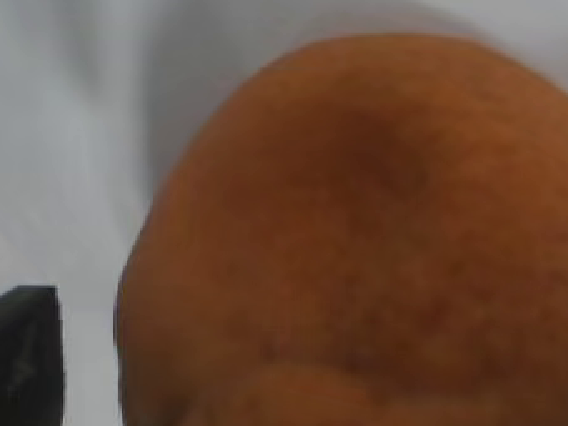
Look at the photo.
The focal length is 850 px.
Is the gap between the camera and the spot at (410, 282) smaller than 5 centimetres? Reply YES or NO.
NO
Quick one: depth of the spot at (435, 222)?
about 10.8 centimetres
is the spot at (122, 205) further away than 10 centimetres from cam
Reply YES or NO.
YES
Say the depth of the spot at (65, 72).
about 16.3 centimetres
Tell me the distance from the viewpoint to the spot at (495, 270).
about 10.5 centimetres
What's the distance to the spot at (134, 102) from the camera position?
about 16.1 centimetres
